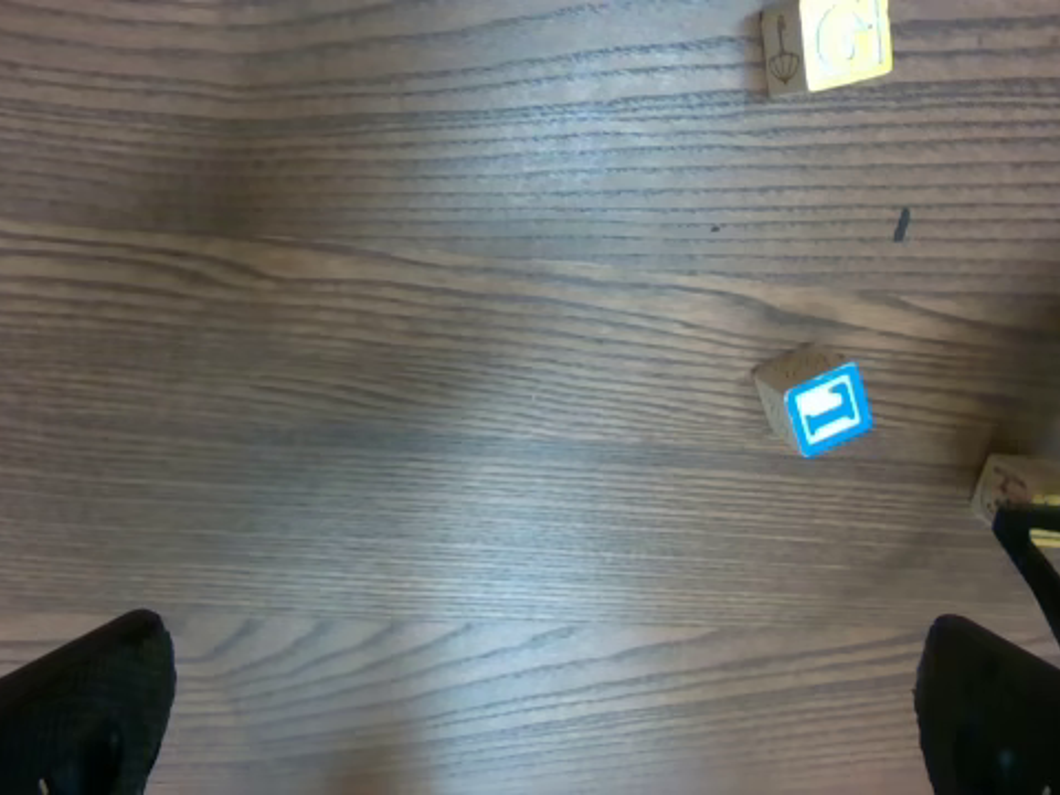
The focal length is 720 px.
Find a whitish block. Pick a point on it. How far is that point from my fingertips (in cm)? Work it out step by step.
Where the fingertips would meet: at (527, 653), depth: about 9.5 cm
Whitish block: at (824, 34), depth: about 23.2 cm
Ahead = object depth - fingertip depth = 23.2 - 9.5 = 13.7 cm
Right of the fingertips: about 9.6 cm
Down from the fingertips: about -15.3 cm
Straight-line distance = sqrt(ahead^2 + right^2 + down^2) = sqrt(13.7^2 + 9.6^2 + (-15.3)^2) = 22.7 cm
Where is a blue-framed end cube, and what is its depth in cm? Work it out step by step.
Location: (829, 407)
Edges: (793, 426), (866, 393)
Span in the image = sqrt((866 - 793)^2 + (426 - 393)^2) = 80 px
Physical span: about 3.1 cm
Distance = focal length * physical span / span in the image = 720 * 3.1 / 80 = 27.9 cm
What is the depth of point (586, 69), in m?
0.256
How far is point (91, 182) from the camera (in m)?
0.248
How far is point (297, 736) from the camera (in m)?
0.332
